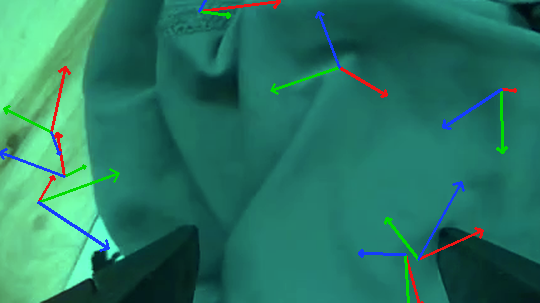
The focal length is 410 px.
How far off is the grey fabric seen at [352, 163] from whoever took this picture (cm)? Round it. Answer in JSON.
{"value_cm": 11}
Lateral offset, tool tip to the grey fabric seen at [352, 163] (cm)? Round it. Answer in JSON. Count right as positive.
{"right_cm": 1}
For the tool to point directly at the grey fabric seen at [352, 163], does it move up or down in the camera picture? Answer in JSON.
{"value": "up"}
